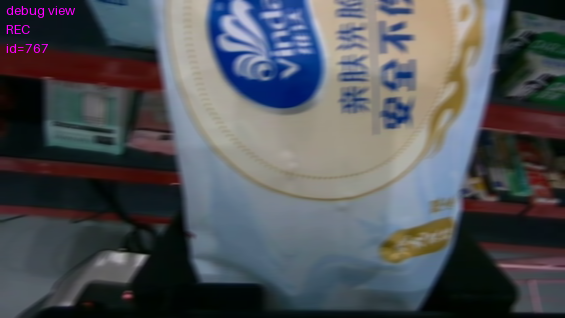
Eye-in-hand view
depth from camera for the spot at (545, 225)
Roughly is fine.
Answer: It's 1.16 m away.
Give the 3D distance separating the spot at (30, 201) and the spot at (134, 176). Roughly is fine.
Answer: Best guess: 0.55 m.
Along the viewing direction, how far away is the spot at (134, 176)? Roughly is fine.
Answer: That's 0.74 m.
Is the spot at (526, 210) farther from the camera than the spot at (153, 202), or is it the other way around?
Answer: The spot at (153, 202) is the farther one.
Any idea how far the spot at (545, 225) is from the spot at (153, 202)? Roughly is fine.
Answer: Around 1.54 m.
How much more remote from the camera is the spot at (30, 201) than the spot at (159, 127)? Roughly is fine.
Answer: By about 0.26 m.
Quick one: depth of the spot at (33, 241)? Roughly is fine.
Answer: Approximately 1.04 m.
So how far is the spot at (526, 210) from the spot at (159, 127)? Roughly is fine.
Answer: Best guess: 1.03 m.
